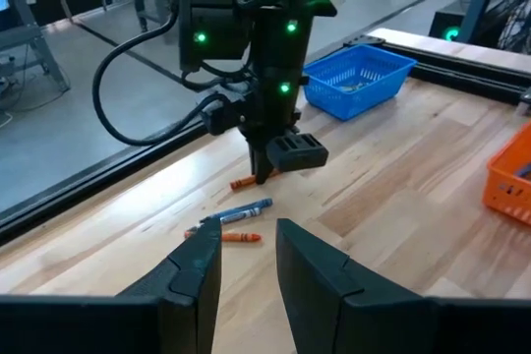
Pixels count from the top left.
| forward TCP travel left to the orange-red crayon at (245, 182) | 29.8 centimeters |
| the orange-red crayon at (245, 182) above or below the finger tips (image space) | above |
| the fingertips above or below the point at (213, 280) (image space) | above |
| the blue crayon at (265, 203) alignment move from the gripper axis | right by 4.1 centimeters / down by 10.4 centimeters |
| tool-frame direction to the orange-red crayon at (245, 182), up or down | down |
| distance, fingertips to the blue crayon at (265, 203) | 28.3 centimeters |
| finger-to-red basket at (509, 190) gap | 34.4 centimeters |
